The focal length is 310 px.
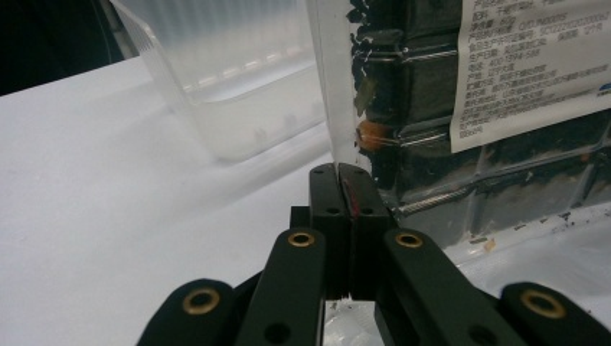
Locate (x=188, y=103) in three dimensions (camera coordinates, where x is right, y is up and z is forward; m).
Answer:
(-0.069, 0.041, 0.183)

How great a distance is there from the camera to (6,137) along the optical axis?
268 mm

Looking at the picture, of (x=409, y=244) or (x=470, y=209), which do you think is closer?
(x=409, y=244)

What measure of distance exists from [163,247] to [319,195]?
0.125 m

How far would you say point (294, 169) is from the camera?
21.4cm

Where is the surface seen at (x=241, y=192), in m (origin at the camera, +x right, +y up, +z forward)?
(-0.041, -0.012, 0.201)

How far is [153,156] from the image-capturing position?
235mm

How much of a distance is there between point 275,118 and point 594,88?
0.530ft

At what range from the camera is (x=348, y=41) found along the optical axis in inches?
3.49

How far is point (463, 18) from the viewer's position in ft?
0.266

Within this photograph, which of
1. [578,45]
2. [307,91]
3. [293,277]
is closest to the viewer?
[293,277]

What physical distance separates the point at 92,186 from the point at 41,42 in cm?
138.1

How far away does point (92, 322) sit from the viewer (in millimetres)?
147

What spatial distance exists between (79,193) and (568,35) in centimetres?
26.5

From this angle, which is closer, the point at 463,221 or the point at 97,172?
the point at 463,221

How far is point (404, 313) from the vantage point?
65 millimetres

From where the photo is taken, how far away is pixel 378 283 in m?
0.079
